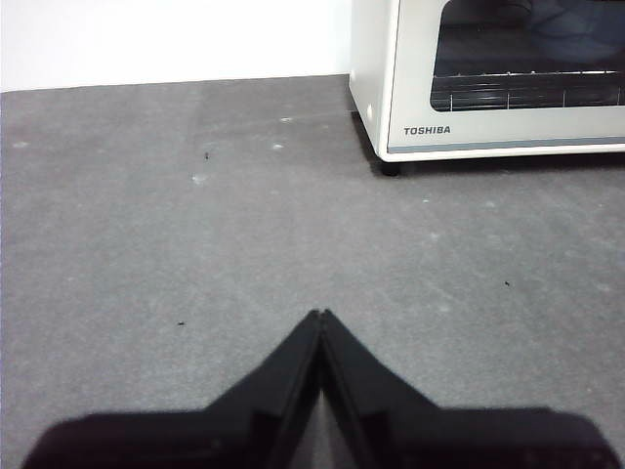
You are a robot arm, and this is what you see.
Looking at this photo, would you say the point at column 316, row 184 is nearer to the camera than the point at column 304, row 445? nope
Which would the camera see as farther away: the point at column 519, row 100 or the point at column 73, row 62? the point at column 73, row 62
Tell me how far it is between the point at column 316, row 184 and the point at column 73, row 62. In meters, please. 0.432 metres
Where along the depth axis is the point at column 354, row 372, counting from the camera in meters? 0.092 metres
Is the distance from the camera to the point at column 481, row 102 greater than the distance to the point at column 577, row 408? yep
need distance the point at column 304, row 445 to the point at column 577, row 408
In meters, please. 0.188 metres
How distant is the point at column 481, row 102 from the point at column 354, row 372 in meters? 0.342 metres
